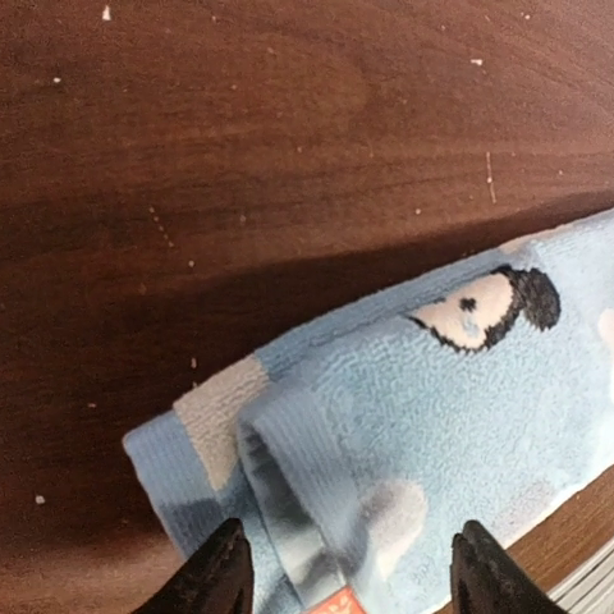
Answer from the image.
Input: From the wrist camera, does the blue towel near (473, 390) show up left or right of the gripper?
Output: Right, as far as I can tell.
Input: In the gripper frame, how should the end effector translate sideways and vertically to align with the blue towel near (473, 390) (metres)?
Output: Move 0.033 m right and 0.023 m up.
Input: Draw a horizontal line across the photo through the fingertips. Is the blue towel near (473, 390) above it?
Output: Yes.
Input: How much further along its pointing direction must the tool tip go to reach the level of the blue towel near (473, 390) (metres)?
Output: Close to 0.031 m.
